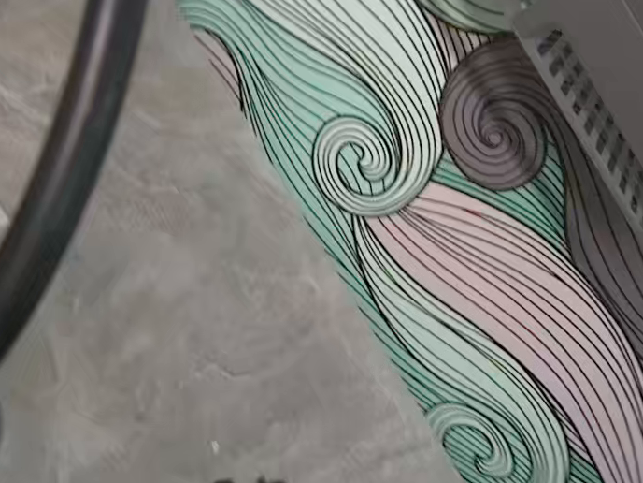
**How far from the camera would you say point 292,256 is?**
~0.692 m.

**What's the distance from my viewpoint to point 281,383?**
~0.623 m.

**How far is point 618,331 from me, looking through this camera?**
~0.641 m.

**Distance of point 173,2 from the lens?**
~0.704 m.

**Let me know the depth of point 608,320.**
~0.642 m.

**distance camera point 535,436**
~0.735 m.

